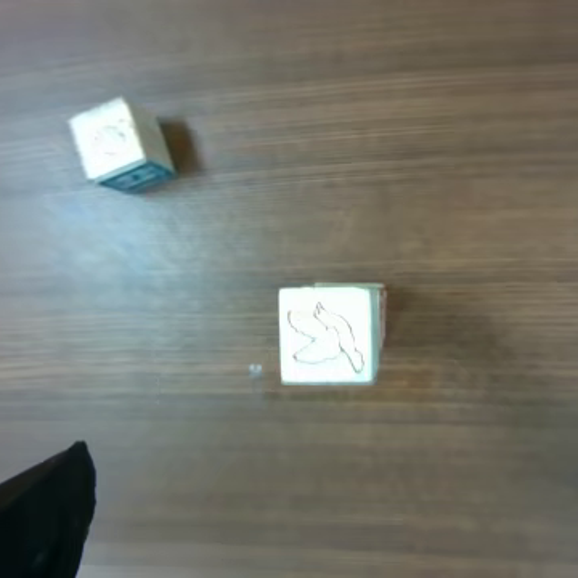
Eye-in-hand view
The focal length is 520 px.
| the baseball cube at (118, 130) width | 0.039 metres |
